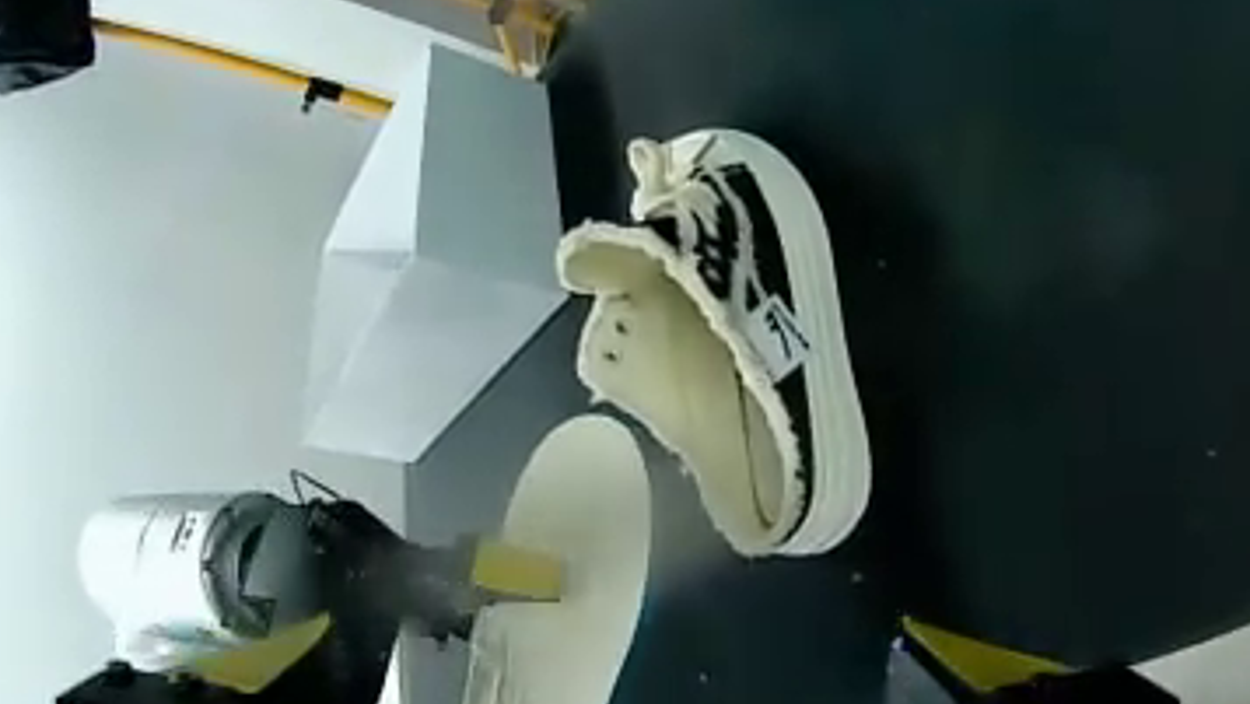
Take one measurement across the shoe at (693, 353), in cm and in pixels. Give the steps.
Physical size ≈ 13.7 cm
Opposite edges: (582, 375), (843, 324)
Size in pixels = √((843 - 582)² + (375 - 324)²) = 266 px
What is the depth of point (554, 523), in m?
0.335
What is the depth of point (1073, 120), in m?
0.271
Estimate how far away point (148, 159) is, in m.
1.717
